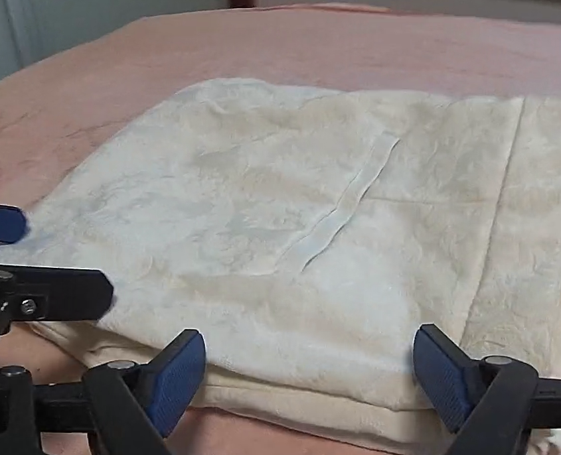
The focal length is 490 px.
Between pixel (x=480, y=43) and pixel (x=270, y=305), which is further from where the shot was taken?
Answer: pixel (x=480, y=43)
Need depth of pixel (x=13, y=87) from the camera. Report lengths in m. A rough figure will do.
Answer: 0.56
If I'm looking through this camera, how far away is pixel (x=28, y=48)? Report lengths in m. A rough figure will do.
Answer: 0.94
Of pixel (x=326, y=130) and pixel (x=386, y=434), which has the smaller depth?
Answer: pixel (x=386, y=434)
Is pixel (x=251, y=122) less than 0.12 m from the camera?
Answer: no
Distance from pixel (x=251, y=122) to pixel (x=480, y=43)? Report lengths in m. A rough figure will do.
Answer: 0.33
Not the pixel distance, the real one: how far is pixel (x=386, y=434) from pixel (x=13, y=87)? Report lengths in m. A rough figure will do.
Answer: 0.61
